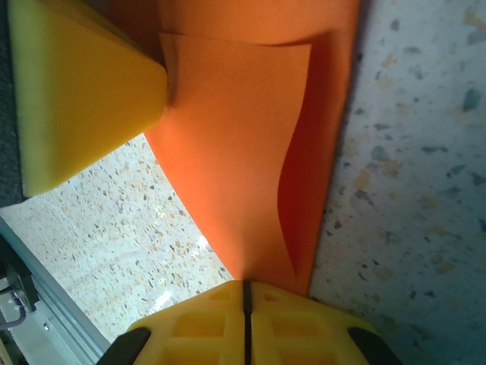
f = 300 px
> Which ways, and how much each, should the gripper shift so its fingertips land on the thin bright-orange paper sheet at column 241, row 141?
left by 2 millimeters, up by 50 millimeters and forward by 1 millimeter
